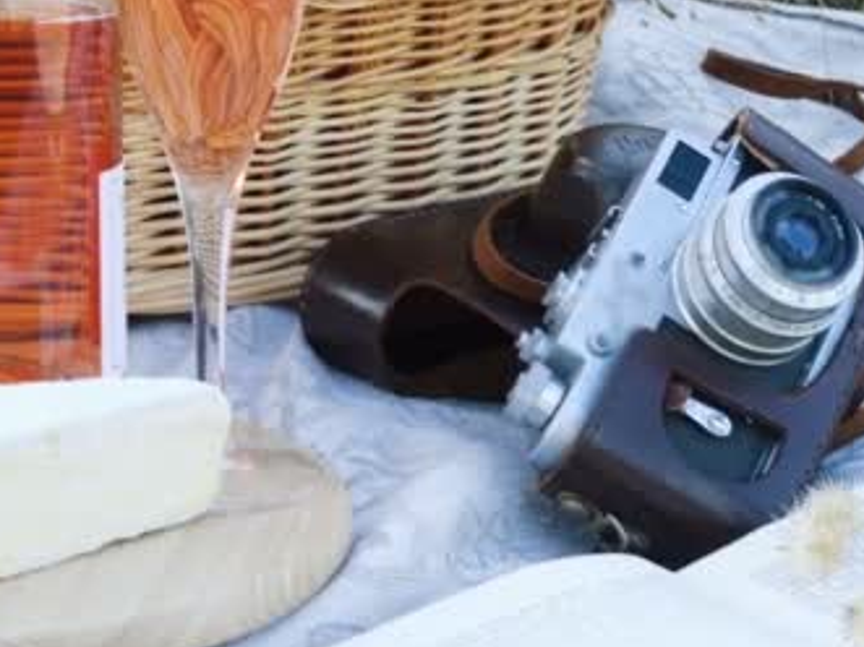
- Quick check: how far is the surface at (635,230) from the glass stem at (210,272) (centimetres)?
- 12.6 centimeters
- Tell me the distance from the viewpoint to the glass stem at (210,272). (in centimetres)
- 98.6 centimeters
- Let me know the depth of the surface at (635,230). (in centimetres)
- 102.1 centimeters
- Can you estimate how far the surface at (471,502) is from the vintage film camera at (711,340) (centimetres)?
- 8.4 centimeters
